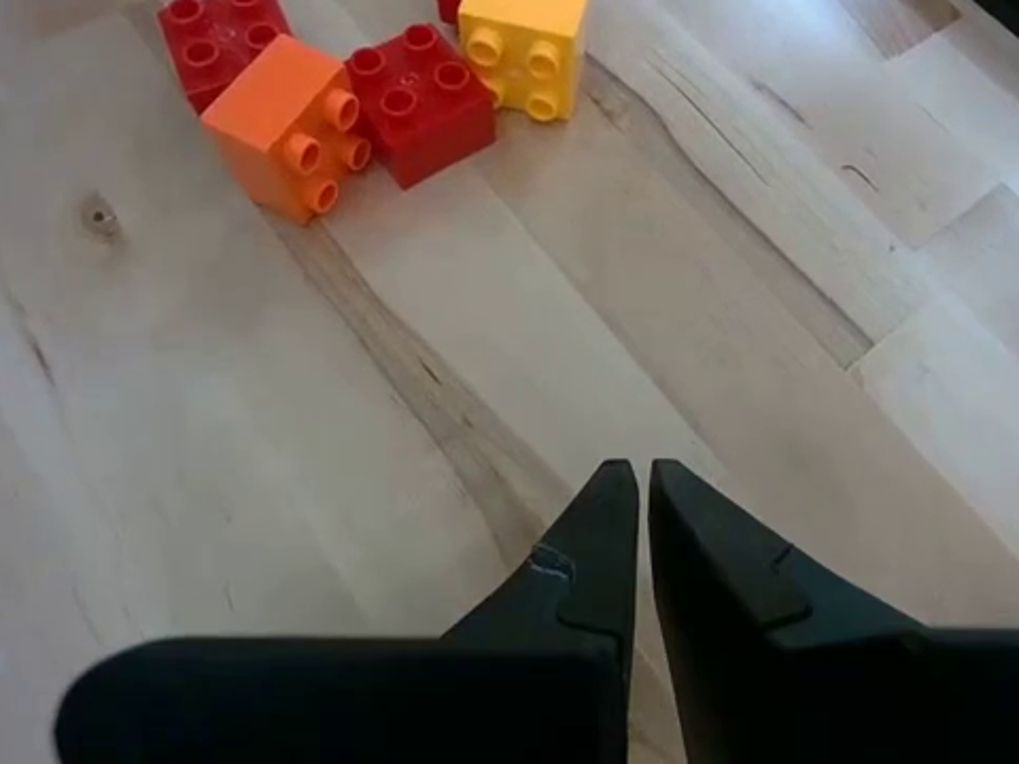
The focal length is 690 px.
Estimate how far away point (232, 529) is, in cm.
15.8
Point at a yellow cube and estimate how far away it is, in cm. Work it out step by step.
Pixel: (519, 32)
Opposite edges: (468, 60), (580, 60)
Span in pixels = 580 - 468 = 112 px
True span: about 3.1 cm
Depth = focal length * true span / span in pixels = 690 * 3.1 / 112 = 19.1 cm
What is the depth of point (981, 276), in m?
0.199
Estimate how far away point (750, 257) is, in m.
0.196
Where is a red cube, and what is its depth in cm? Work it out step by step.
Pixel: (429, 124)
Opposite edges: (388, 42), (451, 162)
Span in pixels = sqrt((451 - 388)^2 + (162 - 42)^2) = 136 px
True span: about 3.5 cm
Depth = focal length * true span / span in pixels = 690 * 3.5 / 136 = 17.8 cm
